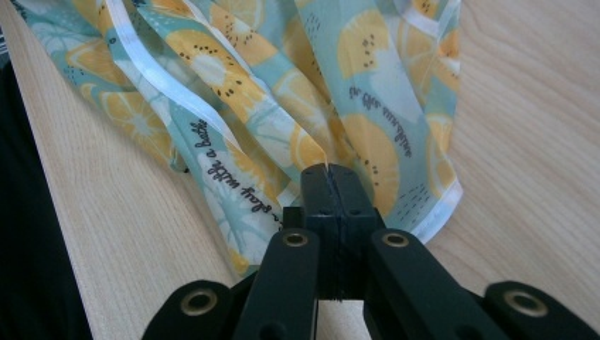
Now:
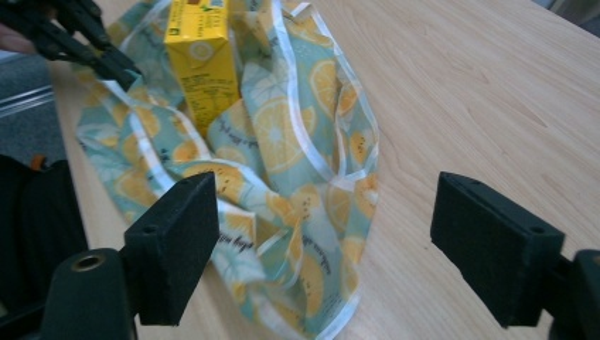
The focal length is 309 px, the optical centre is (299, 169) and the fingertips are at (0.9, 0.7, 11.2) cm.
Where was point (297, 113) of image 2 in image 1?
out of view
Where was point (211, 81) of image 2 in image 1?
out of view
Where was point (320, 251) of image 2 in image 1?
[393, 119]
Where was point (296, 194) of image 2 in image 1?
[351, 27]
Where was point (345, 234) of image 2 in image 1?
[425, 109]
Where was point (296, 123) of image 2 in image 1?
out of view
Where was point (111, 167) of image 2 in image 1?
[62, 37]
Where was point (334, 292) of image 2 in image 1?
[418, 185]
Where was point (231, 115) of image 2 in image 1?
out of view
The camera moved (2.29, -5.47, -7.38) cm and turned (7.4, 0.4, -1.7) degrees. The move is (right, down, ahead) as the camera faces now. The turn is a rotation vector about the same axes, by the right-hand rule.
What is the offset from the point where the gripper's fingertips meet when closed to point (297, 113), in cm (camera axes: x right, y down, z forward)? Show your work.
In image 1: out of view, so can't triangulate
Estimated depth ≈ 20.3 cm
Right of the camera = (x - centre x) * depth / focal length = (297 - 299) * 20.3 / 309 = -0.1 cm
Down from the camera = (y - centre y) * depth / focal length = (113 - 169) * 20.3 / 309 = -3.7 cm
Offset = (right, down, depth) - fingertips = (-0.1, -3.7, 20.3) - (0.9, 0.7, 11.2) = (-1.0, -4.4, 9.1) cm
Between the fingers? no
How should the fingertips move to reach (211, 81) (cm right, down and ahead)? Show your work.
In image 1: out of view, so can't triangulate
Estimated depth ≈ 22.4 cm
Right of the camera = (x - centre x) * depth / focal length = (211 - 299) * 22.4 / 309 = -6.4 cm
Down from the camera = (y - centre y) * depth / focal length = (81 - 169) * 22.4 / 309 = -6.4 cm
Offset = (right, down, depth) - fingertips = (-6.4, -6.4, 22.4) - (0.9, 0.7, 11.2) = (-7.3, -7.1, 11.2) cm
Between the fingers? no
